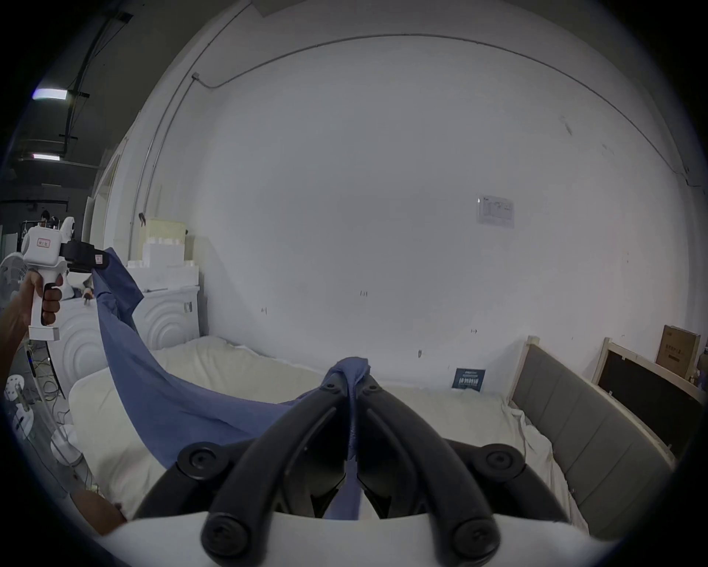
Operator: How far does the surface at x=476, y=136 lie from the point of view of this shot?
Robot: 87.2 cm
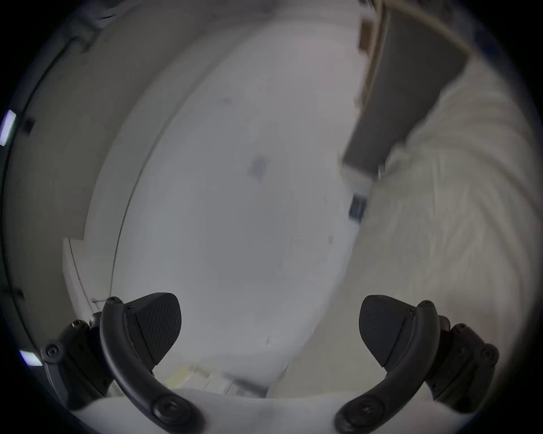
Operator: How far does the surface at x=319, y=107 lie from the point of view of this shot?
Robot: 141.6 cm
